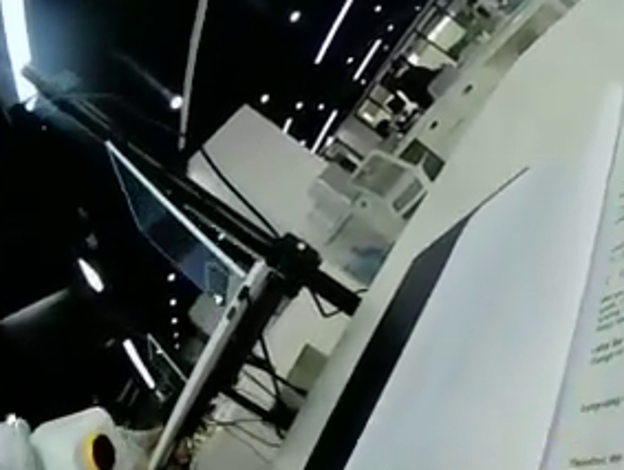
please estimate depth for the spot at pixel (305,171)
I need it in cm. 477.0 cm.
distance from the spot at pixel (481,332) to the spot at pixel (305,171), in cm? They're about 462.3 cm apart.
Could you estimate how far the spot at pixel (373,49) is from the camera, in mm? Depth: 5464 mm.
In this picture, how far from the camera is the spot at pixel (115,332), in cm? The depth is 167.4 cm.
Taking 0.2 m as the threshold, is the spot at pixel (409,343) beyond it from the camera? Yes
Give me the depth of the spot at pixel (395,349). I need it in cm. Roughly 33.3 cm.
